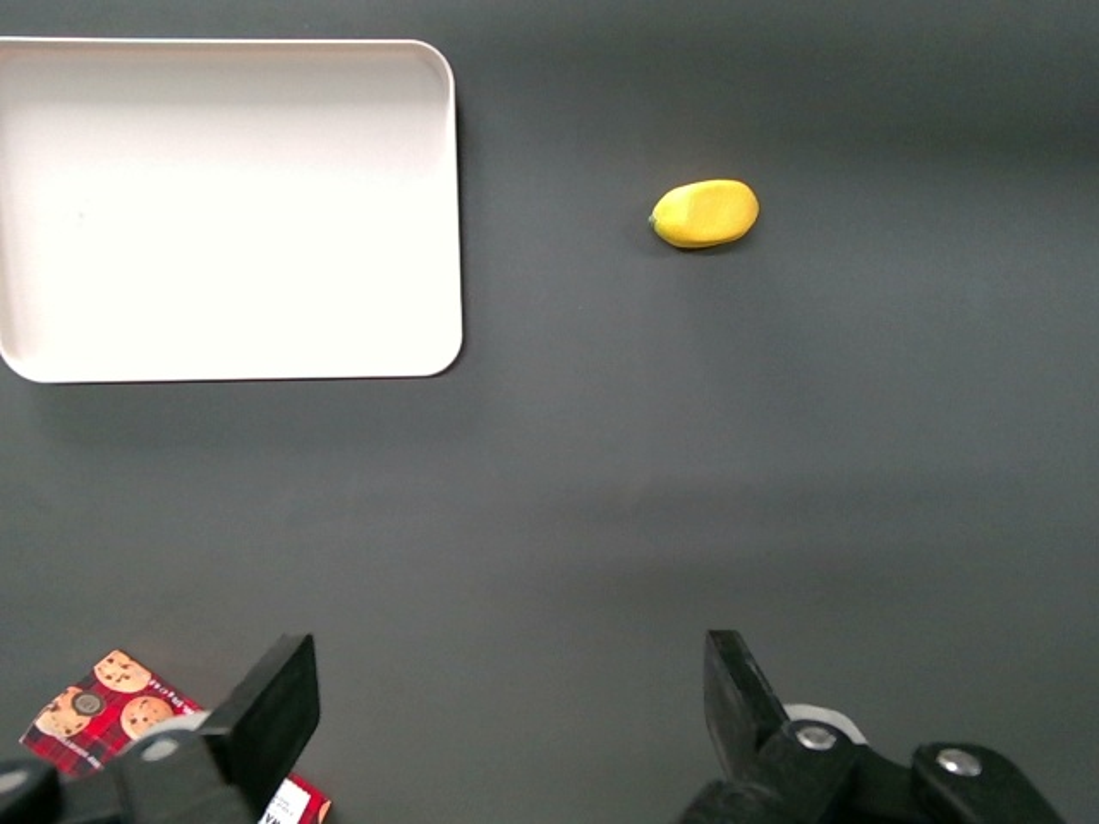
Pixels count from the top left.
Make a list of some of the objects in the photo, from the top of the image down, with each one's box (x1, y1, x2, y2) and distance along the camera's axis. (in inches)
white rectangular tray: [0, 38, 462, 383]; 21.3 in
yellow lemon: [649, 180, 759, 249]; 21.0 in
red cookie box: [21, 651, 331, 824]; 21.8 in

